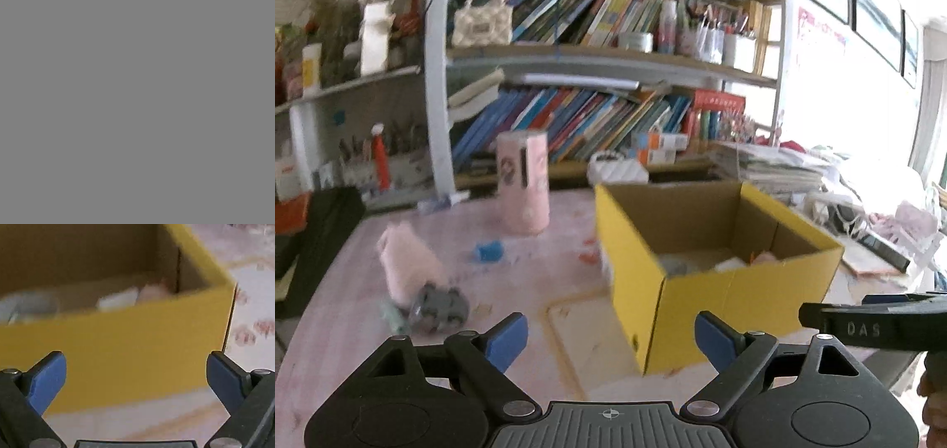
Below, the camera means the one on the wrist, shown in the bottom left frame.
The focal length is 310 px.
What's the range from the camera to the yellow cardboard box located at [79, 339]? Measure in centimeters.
Along the camera's viewing axis, the yellow cardboard box located at [79, 339] is 20.3 centimeters out.
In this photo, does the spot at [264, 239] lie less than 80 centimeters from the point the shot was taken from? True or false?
true
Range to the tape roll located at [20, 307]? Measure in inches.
Seen from the camera, the tape roll located at [20, 307] lies at a depth of 13.6 inches.
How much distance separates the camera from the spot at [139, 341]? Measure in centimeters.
The distance from the camera to the spot at [139, 341] is 21.7 centimeters.
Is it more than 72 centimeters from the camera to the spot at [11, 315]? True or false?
false
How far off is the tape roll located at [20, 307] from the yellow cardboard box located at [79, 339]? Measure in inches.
A straight line from the yellow cardboard box located at [79, 339] to the tape roll located at [20, 307] would be 7.0 inches long.
